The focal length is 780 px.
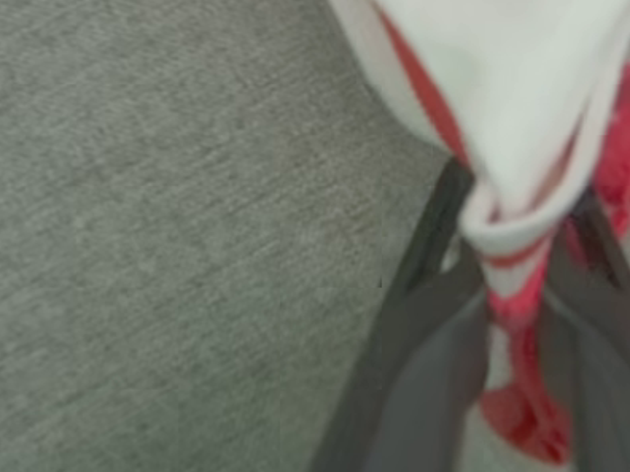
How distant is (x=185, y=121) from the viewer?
0.417 feet

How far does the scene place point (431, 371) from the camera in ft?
0.239

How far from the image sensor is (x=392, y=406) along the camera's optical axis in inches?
2.75

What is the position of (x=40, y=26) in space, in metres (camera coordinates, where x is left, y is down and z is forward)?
(0.042, -0.033, 0.128)

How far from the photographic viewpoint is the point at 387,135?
12.4cm

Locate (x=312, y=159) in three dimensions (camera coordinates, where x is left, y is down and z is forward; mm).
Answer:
(0, -12, 126)

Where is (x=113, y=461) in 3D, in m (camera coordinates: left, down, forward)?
(0.030, 0.035, 0.136)

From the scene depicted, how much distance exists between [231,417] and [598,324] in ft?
0.243

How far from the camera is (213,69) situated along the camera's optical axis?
0.412 ft

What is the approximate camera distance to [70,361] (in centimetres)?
13.4

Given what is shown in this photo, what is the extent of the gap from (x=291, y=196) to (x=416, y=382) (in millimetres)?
60

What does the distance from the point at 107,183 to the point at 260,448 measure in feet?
0.159

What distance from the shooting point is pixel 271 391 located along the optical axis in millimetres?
132

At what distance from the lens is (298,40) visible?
4.86 inches

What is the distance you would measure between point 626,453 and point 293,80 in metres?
0.080

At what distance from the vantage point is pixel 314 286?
0.129 metres
